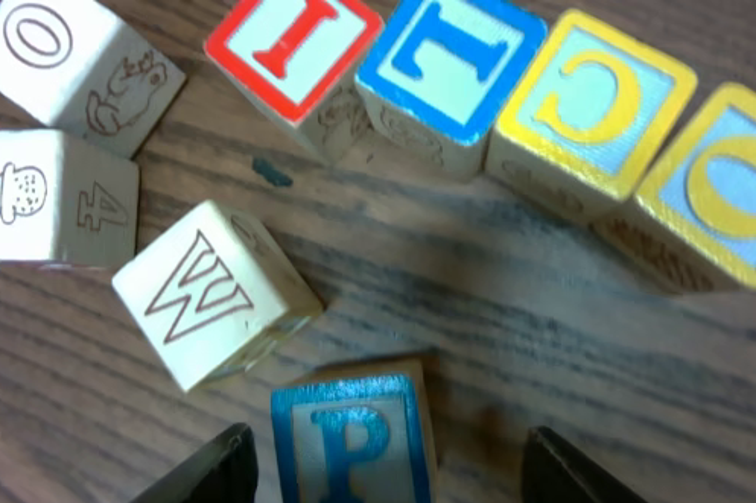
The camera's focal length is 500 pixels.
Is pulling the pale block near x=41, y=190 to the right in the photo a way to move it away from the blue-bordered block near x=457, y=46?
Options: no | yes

no

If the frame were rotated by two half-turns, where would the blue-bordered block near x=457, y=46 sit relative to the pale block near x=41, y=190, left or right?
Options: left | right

right

